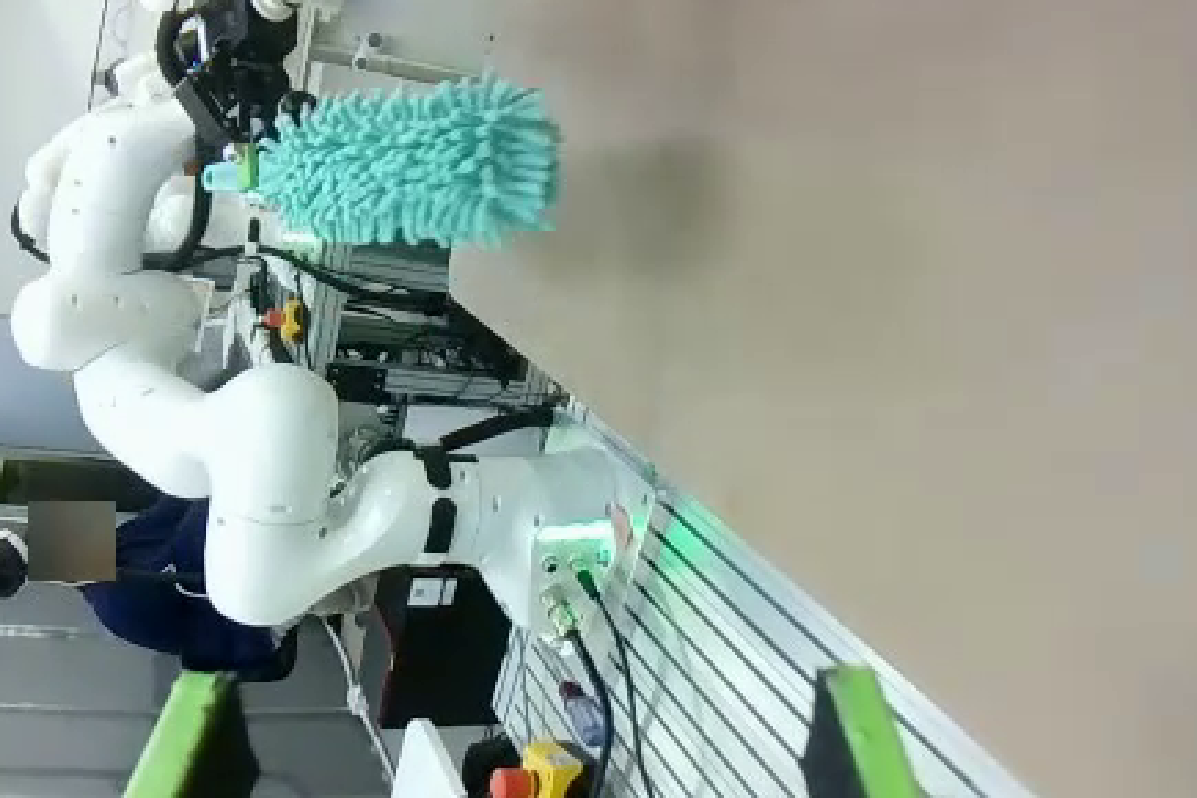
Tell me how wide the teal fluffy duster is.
96mm

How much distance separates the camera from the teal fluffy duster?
590mm

